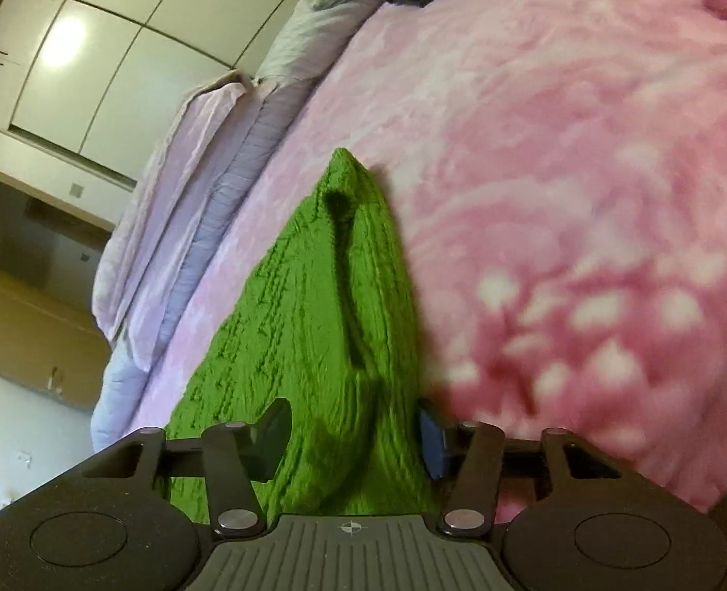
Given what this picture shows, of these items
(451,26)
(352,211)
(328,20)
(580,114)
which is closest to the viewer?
(580,114)

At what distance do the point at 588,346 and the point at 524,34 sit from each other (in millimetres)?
230

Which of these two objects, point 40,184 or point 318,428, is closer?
point 318,428

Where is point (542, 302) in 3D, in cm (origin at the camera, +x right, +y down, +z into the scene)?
(6.8, 0.2, 13.4)

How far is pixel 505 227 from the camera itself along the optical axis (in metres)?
0.164

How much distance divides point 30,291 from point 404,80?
9.426 ft

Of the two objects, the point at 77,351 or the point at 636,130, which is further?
the point at 77,351

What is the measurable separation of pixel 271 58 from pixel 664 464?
923 mm

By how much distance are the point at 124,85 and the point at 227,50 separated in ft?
2.028

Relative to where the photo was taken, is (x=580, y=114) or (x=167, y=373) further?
(x=167, y=373)

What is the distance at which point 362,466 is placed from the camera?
134 millimetres

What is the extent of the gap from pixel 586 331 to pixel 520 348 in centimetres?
2.7

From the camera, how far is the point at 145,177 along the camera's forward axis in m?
0.750

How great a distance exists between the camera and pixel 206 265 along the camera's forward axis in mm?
854

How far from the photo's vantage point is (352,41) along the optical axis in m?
0.669

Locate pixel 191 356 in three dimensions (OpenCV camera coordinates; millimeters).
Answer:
(-322, 112, 659)

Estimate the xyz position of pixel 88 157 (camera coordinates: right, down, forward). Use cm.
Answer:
(-162.2, -84.3, 172.9)

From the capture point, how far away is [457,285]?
17.6 centimetres

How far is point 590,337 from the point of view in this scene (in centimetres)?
11.2

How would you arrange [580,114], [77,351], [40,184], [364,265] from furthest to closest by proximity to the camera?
[77,351]
[40,184]
[364,265]
[580,114]

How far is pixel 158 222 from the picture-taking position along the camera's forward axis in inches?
30.56

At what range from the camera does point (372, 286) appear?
0.195 meters

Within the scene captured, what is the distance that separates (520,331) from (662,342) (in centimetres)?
5.7
